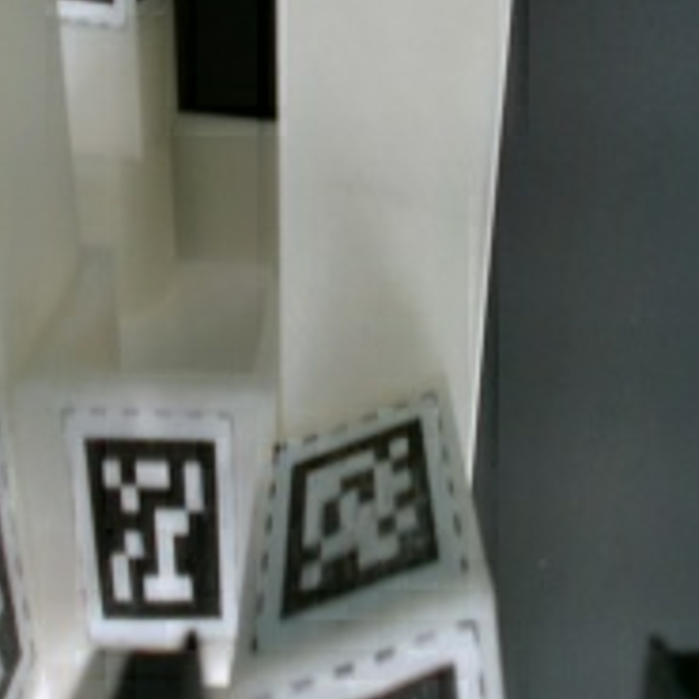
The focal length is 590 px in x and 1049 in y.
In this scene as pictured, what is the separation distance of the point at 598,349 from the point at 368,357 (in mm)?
140

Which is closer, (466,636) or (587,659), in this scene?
(466,636)

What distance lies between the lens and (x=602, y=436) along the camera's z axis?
0.701 feet

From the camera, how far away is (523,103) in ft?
0.61

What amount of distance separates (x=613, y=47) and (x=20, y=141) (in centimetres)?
16.1

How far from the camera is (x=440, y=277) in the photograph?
3.56 inches

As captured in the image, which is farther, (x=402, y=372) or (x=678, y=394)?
(x=678, y=394)

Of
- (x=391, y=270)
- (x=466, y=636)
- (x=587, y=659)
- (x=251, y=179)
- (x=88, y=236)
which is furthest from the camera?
(x=587, y=659)

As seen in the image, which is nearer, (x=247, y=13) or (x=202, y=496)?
(x=202, y=496)

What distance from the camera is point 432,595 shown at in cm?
6.9

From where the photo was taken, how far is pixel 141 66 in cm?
15.7

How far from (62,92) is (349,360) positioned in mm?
63

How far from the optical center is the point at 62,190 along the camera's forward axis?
11.4 centimetres

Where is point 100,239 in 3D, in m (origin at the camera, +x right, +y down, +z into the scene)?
(-0.066, -0.016, 0.163)

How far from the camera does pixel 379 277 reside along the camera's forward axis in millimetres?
90

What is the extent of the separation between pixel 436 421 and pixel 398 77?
0.03 metres

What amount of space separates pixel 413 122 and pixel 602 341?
145 mm

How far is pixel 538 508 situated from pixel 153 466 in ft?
0.53

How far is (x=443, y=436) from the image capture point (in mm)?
87

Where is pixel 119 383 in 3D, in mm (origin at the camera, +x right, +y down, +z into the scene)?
(-37, 3, 98)

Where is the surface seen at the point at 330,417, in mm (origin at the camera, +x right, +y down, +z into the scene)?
(-3, 6, 95)

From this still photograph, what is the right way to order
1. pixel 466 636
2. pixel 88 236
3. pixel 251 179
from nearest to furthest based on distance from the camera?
pixel 466 636, pixel 88 236, pixel 251 179

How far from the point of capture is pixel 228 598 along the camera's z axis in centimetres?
10.5
